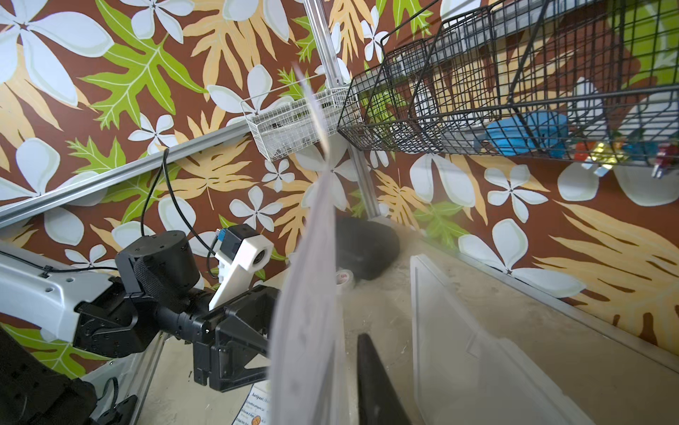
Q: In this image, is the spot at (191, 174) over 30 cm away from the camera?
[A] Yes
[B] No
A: A
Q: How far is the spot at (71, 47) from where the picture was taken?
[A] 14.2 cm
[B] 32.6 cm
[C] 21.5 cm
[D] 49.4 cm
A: D
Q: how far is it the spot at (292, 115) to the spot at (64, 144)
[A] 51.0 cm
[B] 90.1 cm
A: A
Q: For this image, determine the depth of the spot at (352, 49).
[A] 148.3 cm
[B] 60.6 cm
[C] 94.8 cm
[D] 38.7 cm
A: B
